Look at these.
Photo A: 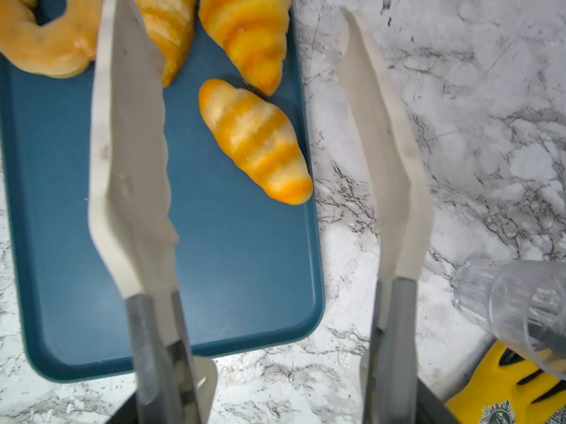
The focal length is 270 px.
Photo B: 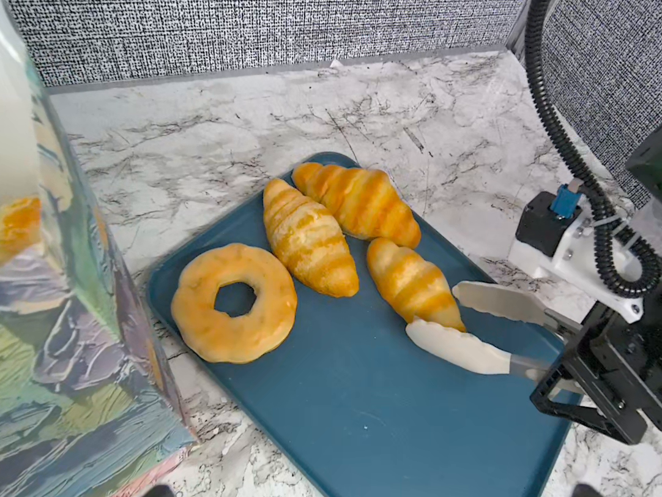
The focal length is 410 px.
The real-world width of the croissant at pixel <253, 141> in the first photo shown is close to 60 mm.
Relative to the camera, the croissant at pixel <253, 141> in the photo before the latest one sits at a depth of 225 mm.
